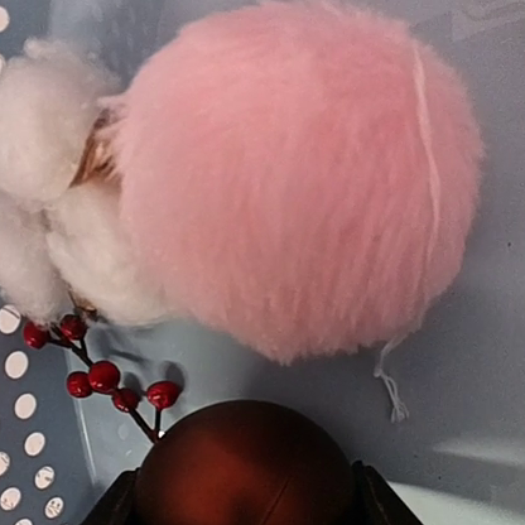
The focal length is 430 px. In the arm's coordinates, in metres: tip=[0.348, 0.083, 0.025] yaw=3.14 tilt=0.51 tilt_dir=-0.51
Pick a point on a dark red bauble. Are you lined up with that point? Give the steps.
Dark red bauble: pixel (245, 487)
Going straight down, the gripper lands at: (275, 453)
Error right in the image ~ 0.009 m, ignoring height (the point only appears left of the landing spot because of the viewpoint)
Error up in the image ~ 0.019 m, ignoring height (the point only appears below the landing spot because of the viewpoint)
Image right, in the arm's axes = (cos(yaw), sin(yaw)) = (cos(3.14), sin(3.14)) = (-1.000, 0.002)
Image up, in the arm's axes = (-sin(yaw), cos(yaw)) = (-0.002, -1.000)
Move = error right * image right + error up * image up = 0.009 * (-1.000, 0.002) + 0.019 * (-0.002, -1.000) = (-0.009, -0.019) m
New position = tip + move = (0.348, 0.083) + (-0.009, -0.019) = (0.339, 0.064) m
Distance to move = sqrt((-0.009)**2 + (-0.019)**2) = 0.021 m
Lined up (within 0.02 m)? 0.021 >= 0.02, so no
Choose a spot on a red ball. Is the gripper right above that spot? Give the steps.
Red ball: pixel (105, 374)
Going straight down, the gripper lands at: (275, 453)
Error right in the image ~ -0.041 m
Error up in the image ~ 0.023 m
Image right, in the arm's axes = (cos(yaw), sin(yaw)) = (cos(3.14), sin(3.14)) = (-1.000, 0.002)
Image up, in the arm's axes = (-sin(yaw), cos(yaw)) = (-0.002, -1.000)
Move = error right * image right + error up * image up = -0.041 * (-1.000, 0.002) + 0.023 * (-0.002, -1.000) = (0.041, -0.023) m
New position = tip + move = (0.348, 0.083) + (0.041, -0.023) = (0.389, 0.060) m
Distance to move = sqrt(0.041**2 + (-0.023)**2) = 0.047 m
Lined up (within 0.02 m)? 0.047 >= 0.02, so no
